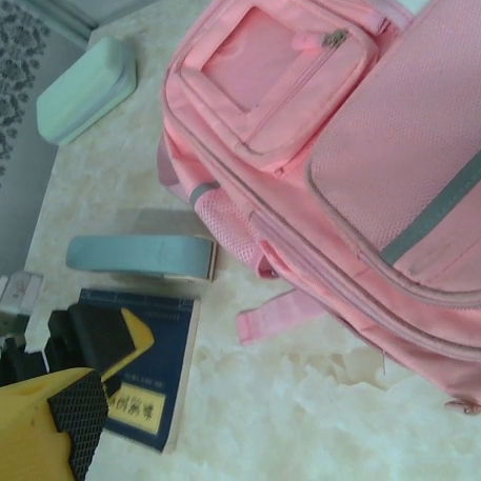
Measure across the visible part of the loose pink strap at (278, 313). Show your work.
True size ≈ 2.7 cm
Opposite edges: (272, 298), (284, 329)
Apparent size = √((284 − 272)² + (329 − 298)²) = 33 px
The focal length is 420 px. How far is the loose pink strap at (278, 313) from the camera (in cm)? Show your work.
Depth = focal length × true size / apparent size = 420 × 2.7 / 33 = 34.4 cm
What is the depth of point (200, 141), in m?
0.32
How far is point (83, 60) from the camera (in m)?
0.53
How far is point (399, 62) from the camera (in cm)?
23.5
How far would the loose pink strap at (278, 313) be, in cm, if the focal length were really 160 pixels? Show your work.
Depth = focal length × true size / apparent size = 160 × 2.7 / 33 = 13.1 cm
